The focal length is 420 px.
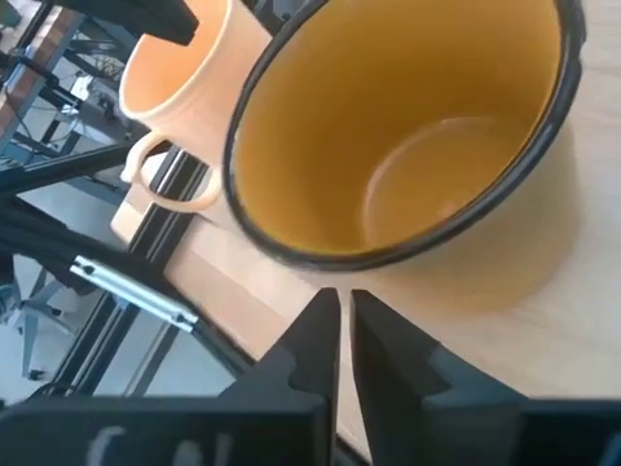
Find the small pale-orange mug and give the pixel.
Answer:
(176, 78)

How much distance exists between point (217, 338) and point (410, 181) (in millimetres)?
332

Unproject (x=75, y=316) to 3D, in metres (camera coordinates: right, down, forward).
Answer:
(-1.303, 0.463, 2.328)

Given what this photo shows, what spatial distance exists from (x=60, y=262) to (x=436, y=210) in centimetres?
44.0

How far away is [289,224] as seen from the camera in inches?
6.39

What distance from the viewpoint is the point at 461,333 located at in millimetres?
183

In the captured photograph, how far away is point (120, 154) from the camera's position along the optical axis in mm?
475

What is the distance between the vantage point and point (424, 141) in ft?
0.673

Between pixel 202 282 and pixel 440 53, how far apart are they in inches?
16.42

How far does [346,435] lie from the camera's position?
348 mm

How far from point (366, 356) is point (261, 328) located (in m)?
0.368

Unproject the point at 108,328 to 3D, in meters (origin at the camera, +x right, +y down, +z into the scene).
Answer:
(-0.270, 0.127, 0.560)

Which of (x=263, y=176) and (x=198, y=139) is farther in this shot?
(x=198, y=139)

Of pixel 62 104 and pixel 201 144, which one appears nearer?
pixel 201 144

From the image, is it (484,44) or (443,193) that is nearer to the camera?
(484,44)

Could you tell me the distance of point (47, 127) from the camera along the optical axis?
323.9 centimetres

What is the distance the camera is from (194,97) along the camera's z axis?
0.204 m

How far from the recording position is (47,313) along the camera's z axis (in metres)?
2.333
